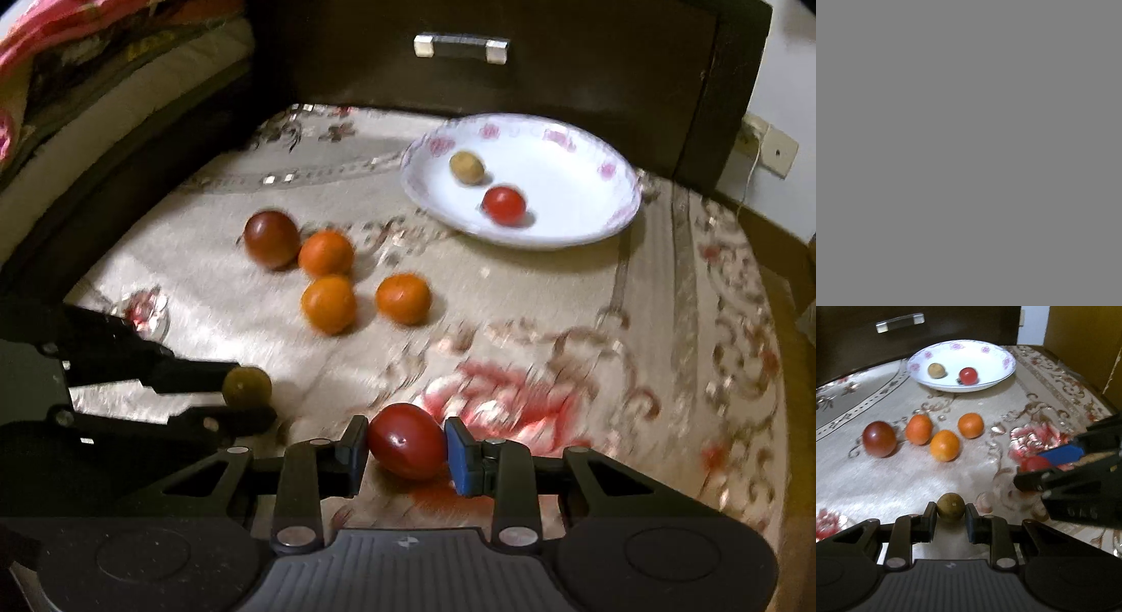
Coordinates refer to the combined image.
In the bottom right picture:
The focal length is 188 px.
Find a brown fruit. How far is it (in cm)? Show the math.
Location: (950, 507)
Opposite edges: (948, 492), (954, 522)
Size in the image = √((954 − 948)² + (522 − 492)²) = 31 px
Physical size ≈ 2.4 cm
Distance from the camera = focal length × physical size / size in the image = 188 × 2.4 / 31 = 14.6 cm
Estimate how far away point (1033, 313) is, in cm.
60.9
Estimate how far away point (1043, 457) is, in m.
0.17
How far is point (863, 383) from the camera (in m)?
0.31
